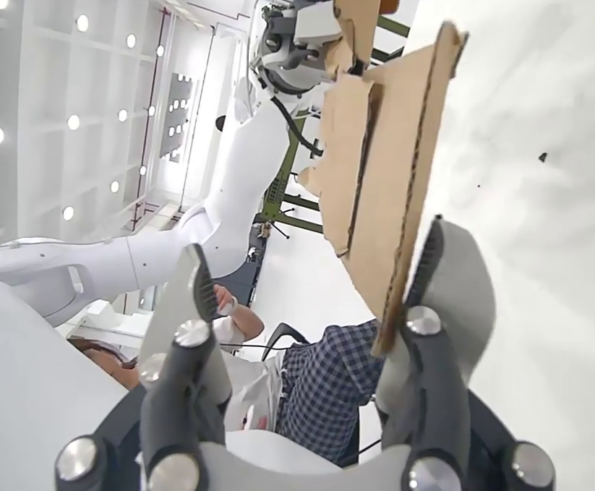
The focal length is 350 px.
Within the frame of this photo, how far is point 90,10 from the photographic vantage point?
15.132 feet

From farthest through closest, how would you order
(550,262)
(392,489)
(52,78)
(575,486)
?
(52,78) > (550,262) > (575,486) > (392,489)

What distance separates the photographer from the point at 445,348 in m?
0.07

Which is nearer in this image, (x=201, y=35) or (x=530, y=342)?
(x=530, y=342)

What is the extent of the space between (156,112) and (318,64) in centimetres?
691.8

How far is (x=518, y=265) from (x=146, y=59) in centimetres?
717.1

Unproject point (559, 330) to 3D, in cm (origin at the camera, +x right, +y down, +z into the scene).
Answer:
(18.2, 5.9, 22.2)

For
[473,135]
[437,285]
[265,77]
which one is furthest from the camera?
[473,135]

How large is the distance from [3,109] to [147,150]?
2579 mm

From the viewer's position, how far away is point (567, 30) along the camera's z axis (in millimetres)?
259

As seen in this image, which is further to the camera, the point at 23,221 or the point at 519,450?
the point at 23,221

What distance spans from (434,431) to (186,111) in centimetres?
696.0

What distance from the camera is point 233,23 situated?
5865 millimetres

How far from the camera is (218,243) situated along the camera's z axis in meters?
0.49

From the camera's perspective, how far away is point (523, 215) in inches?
10.93

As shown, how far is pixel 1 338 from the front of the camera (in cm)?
33.1

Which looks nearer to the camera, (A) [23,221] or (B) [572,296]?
(B) [572,296]

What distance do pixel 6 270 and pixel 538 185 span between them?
0.62 meters

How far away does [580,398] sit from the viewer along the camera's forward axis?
0.644 feet

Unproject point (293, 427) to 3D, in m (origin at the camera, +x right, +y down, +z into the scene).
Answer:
(-0.012, 0.437, 0.836)

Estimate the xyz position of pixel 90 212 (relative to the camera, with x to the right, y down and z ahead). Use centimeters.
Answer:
(-329.3, -54.7, 556.6)

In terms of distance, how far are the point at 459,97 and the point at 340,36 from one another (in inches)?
11.26

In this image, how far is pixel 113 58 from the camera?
17.415ft
